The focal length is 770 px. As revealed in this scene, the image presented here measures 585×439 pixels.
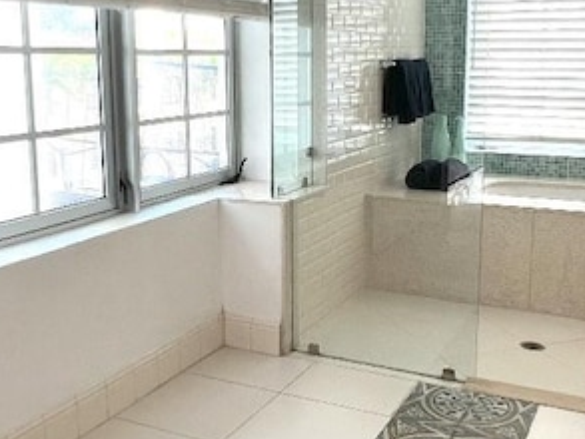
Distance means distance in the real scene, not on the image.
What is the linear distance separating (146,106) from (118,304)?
0.77 metres

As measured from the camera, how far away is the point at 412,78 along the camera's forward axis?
3.42 meters

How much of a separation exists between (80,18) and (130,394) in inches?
53.4

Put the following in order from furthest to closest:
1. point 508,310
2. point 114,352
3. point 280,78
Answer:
point 508,310 > point 280,78 > point 114,352

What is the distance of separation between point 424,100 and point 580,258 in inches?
43.4

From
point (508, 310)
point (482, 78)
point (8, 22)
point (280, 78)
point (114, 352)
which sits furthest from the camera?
point (482, 78)

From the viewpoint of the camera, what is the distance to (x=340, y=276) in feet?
11.6

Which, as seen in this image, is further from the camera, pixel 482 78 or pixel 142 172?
pixel 482 78

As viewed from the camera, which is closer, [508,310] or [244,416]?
[244,416]

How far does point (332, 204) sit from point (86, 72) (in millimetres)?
1269

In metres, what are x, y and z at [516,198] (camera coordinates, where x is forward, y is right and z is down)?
(4.01, 1.16, -0.11)

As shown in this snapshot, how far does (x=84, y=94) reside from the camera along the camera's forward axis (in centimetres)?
269

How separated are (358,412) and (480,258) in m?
1.13

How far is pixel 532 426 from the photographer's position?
269 cm

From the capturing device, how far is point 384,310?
139 inches

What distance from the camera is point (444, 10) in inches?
133

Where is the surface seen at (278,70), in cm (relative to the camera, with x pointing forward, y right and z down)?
(327, -6, -64)

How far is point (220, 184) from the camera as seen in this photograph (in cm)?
347

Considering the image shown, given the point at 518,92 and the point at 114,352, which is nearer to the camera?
the point at 114,352

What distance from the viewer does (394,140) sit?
352 cm

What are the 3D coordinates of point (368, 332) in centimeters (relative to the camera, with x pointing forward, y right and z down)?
(340, 33, 49)

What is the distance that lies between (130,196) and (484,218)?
74.1 inches

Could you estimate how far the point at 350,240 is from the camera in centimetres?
356
